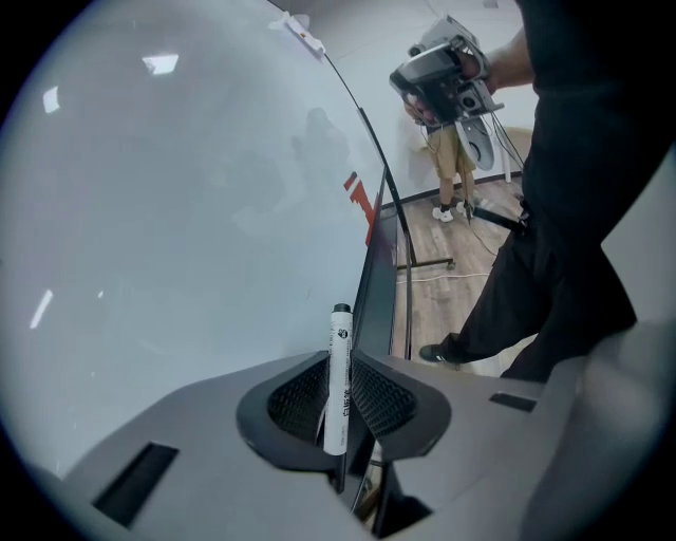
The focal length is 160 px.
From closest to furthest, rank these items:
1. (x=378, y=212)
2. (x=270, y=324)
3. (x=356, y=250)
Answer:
(x=270, y=324), (x=356, y=250), (x=378, y=212)

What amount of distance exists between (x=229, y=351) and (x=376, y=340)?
5.37 inches

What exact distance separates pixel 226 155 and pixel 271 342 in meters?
0.12

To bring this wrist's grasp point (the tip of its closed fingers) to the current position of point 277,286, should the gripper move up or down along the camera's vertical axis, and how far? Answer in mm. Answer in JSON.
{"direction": "up", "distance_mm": 43}

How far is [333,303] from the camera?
0.16 m

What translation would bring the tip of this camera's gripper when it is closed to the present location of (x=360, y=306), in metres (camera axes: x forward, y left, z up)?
(0.085, -0.020, 0.009)

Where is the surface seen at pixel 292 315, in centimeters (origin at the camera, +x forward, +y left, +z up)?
(11.0, 3.3, -3.2)

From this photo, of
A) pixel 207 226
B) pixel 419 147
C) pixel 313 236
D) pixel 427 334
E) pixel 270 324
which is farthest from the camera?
pixel 419 147

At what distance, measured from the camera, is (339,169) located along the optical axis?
222 millimetres

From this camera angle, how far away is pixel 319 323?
0.441ft

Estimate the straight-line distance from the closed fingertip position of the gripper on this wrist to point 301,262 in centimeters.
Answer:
7.3

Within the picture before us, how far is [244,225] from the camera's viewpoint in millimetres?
87

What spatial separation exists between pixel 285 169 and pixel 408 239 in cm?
102.9

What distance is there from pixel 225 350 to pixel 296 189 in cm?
13.4

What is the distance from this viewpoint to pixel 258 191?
9.8 cm

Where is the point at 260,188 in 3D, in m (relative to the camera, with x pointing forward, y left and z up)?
(0.100, 0.055, 0.059)

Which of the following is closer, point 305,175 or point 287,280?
point 287,280

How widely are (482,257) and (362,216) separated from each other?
126.1cm

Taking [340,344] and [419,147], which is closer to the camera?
[340,344]

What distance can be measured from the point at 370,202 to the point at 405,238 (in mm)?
787

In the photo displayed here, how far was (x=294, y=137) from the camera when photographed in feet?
0.45

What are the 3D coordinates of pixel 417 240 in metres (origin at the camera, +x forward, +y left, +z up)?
(1.436, -0.773, 0.298)

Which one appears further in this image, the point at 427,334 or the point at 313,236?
the point at 427,334

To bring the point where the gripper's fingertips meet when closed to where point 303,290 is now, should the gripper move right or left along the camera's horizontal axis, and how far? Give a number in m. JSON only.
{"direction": "left", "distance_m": 0.035}

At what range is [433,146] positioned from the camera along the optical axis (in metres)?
1.03

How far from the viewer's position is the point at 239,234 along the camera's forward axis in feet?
0.28

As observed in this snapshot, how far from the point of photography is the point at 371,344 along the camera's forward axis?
0.16 m
